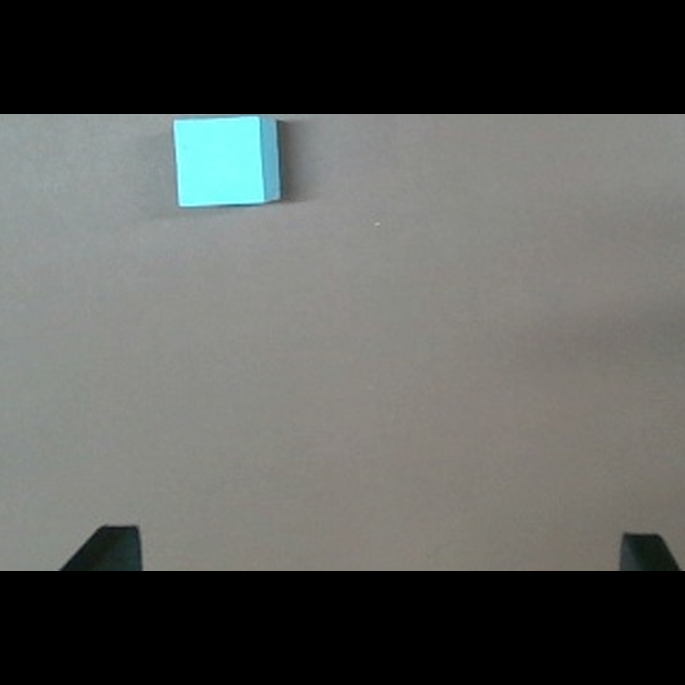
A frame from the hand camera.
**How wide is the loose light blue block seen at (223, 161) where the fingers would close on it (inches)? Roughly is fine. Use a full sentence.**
The estimated width of the loose light blue block seen at (223, 161) is 3in.

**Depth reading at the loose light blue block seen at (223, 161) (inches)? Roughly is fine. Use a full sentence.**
The distance between the camera and the loose light blue block seen at (223, 161) comes out to 22in.

